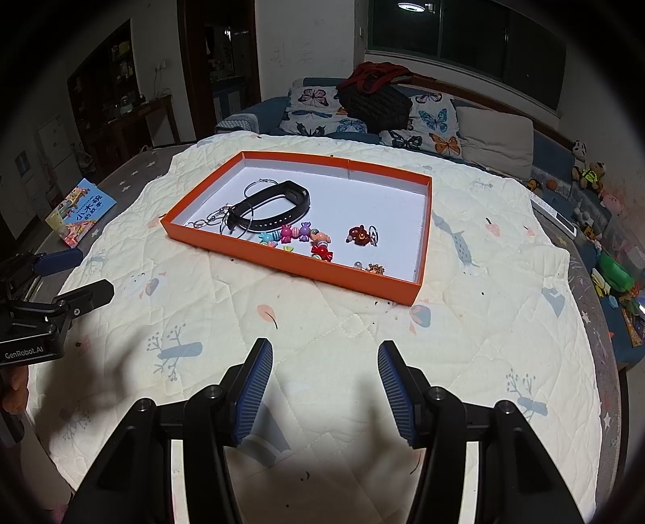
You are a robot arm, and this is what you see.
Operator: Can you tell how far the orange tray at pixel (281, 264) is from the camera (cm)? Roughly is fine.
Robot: 22 cm
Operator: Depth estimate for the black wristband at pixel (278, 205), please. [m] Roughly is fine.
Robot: 0.30 m
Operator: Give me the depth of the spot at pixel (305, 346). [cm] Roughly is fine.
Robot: 18 cm
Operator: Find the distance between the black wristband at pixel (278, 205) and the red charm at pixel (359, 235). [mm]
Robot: 114 mm
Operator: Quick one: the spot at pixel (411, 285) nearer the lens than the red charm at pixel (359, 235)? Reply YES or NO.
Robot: YES
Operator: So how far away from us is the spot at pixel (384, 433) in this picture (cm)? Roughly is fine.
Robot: 14 cm
